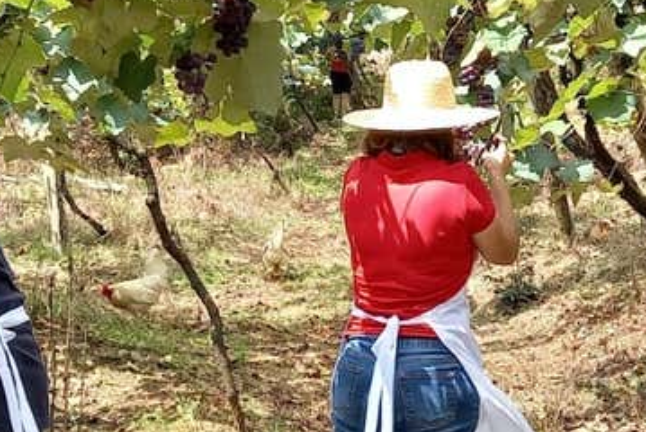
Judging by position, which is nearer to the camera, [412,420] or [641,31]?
[412,420]

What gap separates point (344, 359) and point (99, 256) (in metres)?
6.74

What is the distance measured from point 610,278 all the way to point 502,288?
746 mm

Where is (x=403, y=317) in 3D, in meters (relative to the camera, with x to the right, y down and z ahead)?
(0.20, 0.26, 2.90)

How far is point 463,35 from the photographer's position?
3.63 metres

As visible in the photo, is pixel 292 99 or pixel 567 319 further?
pixel 292 99

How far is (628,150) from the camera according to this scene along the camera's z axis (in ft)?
40.9

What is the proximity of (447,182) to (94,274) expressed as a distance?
640 cm

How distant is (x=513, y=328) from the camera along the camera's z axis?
763 cm

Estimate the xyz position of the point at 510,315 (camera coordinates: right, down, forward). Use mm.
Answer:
(1271, 686, 7960)

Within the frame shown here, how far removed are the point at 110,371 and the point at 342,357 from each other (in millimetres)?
3641

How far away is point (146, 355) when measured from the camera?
6824 millimetres

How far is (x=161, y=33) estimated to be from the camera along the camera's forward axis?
184 centimetres

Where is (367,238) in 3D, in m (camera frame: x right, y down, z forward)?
(0.11, 0.06, 2.97)

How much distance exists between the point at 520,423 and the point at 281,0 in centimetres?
177

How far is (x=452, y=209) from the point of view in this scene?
2845mm

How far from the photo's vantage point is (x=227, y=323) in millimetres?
8130

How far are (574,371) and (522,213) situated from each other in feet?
16.6

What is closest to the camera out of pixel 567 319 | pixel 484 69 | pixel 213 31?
pixel 213 31

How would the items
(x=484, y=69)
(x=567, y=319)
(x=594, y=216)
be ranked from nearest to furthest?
(x=484, y=69) → (x=567, y=319) → (x=594, y=216)

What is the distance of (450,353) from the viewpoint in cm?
289

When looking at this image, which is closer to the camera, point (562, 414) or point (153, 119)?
point (153, 119)

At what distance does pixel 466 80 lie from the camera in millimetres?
3581
